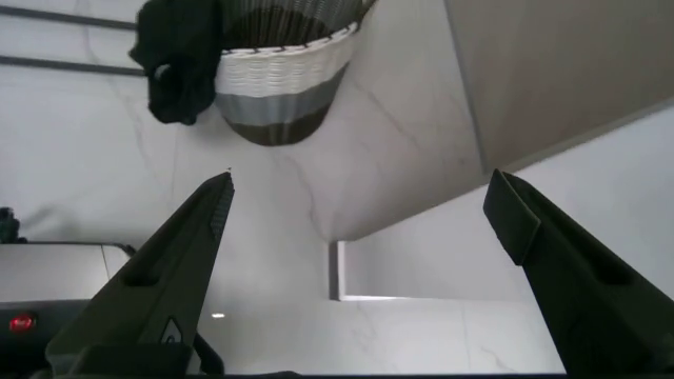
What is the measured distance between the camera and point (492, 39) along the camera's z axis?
1140 millimetres

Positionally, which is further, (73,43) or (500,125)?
(500,125)

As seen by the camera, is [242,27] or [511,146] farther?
[511,146]

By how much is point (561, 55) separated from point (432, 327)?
0.839 meters

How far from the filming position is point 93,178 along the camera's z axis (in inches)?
32.32

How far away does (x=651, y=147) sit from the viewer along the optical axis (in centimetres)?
21.3

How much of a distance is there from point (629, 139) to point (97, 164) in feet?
3.251

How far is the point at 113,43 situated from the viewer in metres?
0.916

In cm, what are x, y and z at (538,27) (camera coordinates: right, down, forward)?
(59.7, -47.8, 98.7)

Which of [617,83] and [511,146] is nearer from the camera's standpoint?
[617,83]

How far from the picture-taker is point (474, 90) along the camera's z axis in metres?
1.203

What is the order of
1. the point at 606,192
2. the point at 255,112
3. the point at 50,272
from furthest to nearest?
the point at 255,112 → the point at 50,272 → the point at 606,192

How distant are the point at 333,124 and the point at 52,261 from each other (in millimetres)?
748

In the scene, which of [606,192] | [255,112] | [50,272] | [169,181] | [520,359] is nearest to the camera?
[606,192]

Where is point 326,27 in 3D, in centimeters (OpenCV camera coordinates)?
(-2.3, -45.6, 95.0)

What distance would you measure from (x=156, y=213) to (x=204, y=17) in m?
0.536

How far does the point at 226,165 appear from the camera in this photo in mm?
921

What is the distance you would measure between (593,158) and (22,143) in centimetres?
108.4

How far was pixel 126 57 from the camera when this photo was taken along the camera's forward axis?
0.916 meters

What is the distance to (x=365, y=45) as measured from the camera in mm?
1164

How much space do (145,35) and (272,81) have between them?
0.210 m

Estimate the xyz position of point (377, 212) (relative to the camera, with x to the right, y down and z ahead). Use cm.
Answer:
(12.6, 6.4, 101.6)

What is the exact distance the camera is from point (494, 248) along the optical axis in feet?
1.147
